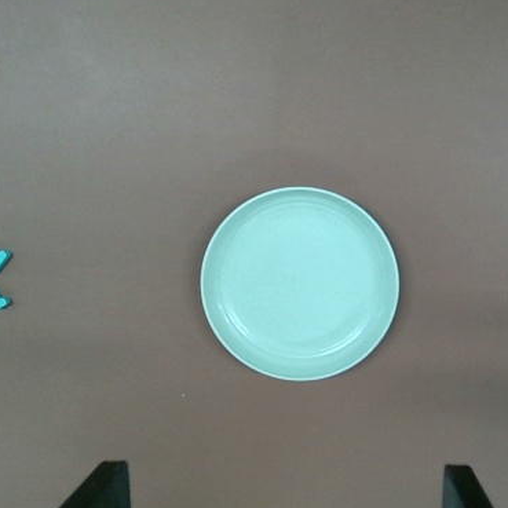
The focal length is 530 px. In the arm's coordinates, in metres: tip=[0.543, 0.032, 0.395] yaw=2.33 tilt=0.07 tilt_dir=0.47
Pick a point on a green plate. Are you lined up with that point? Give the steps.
Green plate: at (300, 284)
Spot straight below the gripper: (320, 271)
Gap right in the image ≈ -0.020 m
Gap up in the image ≈ -0.013 m
Image right, in the arm's axes = (cos(yaw), sin(yaw)) = (cos(2.33), sin(2.33)) = (-0.688, 0.725)
Image up, in the arm's axes = (-sin(yaw), cos(yaw)) = (-0.725, -0.688)
Move = gap right × image right + gap up × image up = -0.020 × (-0.688, 0.725) + (-0.013) × (-0.725, -0.688) = (0.023, -0.006) m
Target = tip + move = (0.543, 0.032) + (0.023, -0.006) = (0.566, 0.026) m
Length of the move = √(0.023² + (-0.006)²) = 0.024 m
Lined up (within 0.02 m)? 0.024 ≥ 0.02, so no
